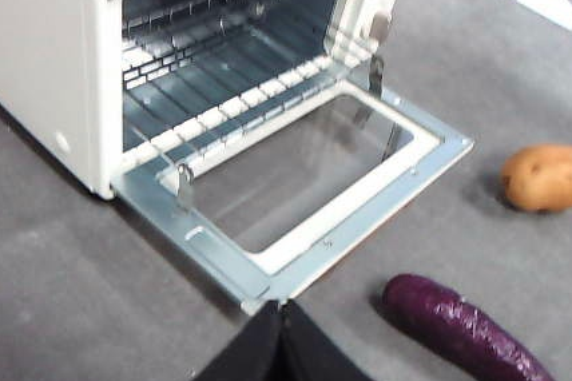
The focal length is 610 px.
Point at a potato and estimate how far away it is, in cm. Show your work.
Pixel: (544, 177)
Opposite edges: (551, 145), (551, 210)
Apparent size = 210 − 145 = 65 px
Physical size ≈ 6.1 cm
Distance = focal length × physical size / apparent size = 610 × 6.1 / 65 = 57.2 cm
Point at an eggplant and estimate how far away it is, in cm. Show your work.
Pixel: (432, 313)
Opposite edges: (474, 375), (505, 330)
Apparent size = √((505 − 474)² + (375 − 330)²) = 55 px
Physical size ≈ 4.0 cm
Distance = focal length × physical size / apparent size = 610 × 4.0 / 55 = 44.4 cm
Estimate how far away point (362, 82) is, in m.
0.602
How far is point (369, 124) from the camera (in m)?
0.624
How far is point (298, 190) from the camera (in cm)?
54.3
